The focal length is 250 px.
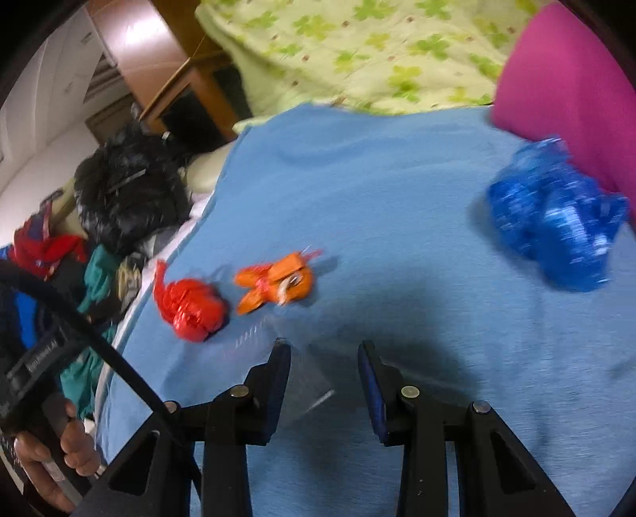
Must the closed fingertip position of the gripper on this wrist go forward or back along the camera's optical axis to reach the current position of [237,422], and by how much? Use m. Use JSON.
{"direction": "back", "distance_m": 0.066}

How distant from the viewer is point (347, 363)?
0.462 ft

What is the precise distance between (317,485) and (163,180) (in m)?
0.792

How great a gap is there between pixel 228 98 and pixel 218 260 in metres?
0.785

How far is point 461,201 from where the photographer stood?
180 millimetres

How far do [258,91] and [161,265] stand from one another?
834 mm

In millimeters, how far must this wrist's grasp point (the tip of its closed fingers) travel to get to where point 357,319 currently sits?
38

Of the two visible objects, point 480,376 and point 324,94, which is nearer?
point 480,376

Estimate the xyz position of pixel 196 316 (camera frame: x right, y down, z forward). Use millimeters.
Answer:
(-109, 31, 192)

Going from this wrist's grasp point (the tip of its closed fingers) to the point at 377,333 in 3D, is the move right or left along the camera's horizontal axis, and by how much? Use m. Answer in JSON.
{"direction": "right", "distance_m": 0.033}

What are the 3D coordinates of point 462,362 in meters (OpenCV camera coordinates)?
(0.073, 0.043, 0.107)

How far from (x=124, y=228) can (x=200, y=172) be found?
0.957ft

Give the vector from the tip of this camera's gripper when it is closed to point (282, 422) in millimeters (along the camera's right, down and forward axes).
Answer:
(-26, 52, 3)

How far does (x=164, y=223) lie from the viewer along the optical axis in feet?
1.693

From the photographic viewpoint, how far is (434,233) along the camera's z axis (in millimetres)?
173

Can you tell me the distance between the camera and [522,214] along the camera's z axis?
0.098 m

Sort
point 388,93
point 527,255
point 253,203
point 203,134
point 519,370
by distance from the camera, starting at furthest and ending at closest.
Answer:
1. point 203,134
2. point 388,93
3. point 253,203
4. point 527,255
5. point 519,370

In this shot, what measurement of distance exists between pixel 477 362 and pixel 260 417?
4.18 inches

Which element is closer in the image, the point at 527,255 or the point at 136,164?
the point at 527,255

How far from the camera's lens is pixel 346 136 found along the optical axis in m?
0.379

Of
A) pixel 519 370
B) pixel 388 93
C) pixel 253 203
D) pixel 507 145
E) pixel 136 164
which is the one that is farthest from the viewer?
pixel 136 164

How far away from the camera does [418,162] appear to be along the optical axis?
0.806 feet

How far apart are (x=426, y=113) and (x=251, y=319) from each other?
0.481m

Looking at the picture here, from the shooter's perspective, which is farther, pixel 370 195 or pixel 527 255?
pixel 370 195

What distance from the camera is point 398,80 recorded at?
1.465 feet

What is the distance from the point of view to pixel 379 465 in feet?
0.309

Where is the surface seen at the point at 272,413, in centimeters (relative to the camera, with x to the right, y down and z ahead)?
(-1.7, 4.5, 7.3)
